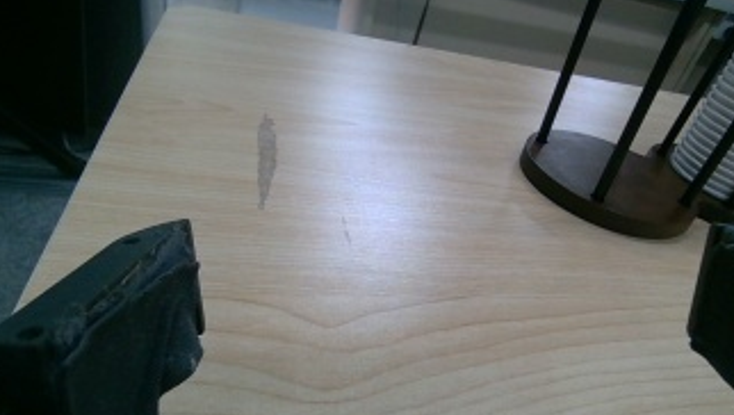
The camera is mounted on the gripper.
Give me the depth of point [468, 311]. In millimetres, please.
roughly 184 millimetres
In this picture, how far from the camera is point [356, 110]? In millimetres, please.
roughly 319 millimetres
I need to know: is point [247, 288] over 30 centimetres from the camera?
no
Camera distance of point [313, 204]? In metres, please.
roughly 0.223 metres
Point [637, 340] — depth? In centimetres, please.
roughly 19.0 centimetres
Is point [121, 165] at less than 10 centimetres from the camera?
no
